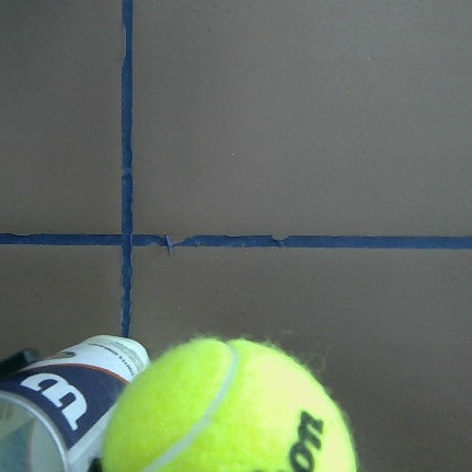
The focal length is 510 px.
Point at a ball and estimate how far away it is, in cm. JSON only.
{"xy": [232, 405], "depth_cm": 13.1}
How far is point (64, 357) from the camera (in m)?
0.313
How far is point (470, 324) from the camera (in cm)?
40.1
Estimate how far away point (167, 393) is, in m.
0.139
